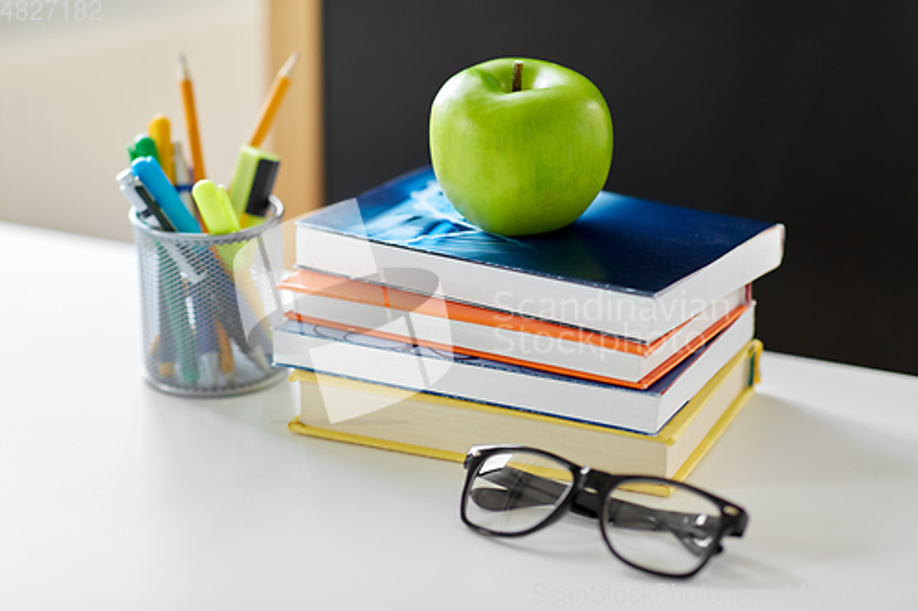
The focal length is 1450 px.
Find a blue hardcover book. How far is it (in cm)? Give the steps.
Location: (553, 266)
Edges: (296, 237), (770, 270)
Apparent size = sqrt((770 - 296)^2 + (270 - 237)^2) = 475 px
Actual size ≈ 22.2 cm
Distance = focal length * actual size / apparent size = 1450 * 22.2 / 475 = 67.8 cm
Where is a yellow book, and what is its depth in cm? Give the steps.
Location: (522, 428)
Edges: (294, 421), (727, 424)
Apparent size = sqrt((727 - 294)^2 + (424 - 421)^2) = 433 px
Actual size ≈ 20.6 cm
Distance = focal length * actual size / apparent size = 1450 * 20.6 / 433 = 69.0 cm
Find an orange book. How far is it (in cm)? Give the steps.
Location: (500, 329)
Edges: (279, 285), (727, 325)
Apparent size = sqrt((727 - 279)^2 + (325 - 285)^2) = 450 px
Actual size ≈ 20.8 cm
Distance = focal length * actual size / apparent size = 1450 * 20.8 / 450 = 67.0 cm
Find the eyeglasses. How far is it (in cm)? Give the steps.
Location: (608, 498)
Edges: (469, 479), (740, 534)
Apparent size = sqrt((740 - 469)^2 + (534 - 479)^2) = 277 px
Actual size ≈ 12.2 cm
Distance = focal length * actual size / apparent size = 1450 * 12.2 / 277 = 63.9 cm
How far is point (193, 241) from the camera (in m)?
0.714
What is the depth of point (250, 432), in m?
0.718
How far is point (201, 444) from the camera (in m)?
0.706
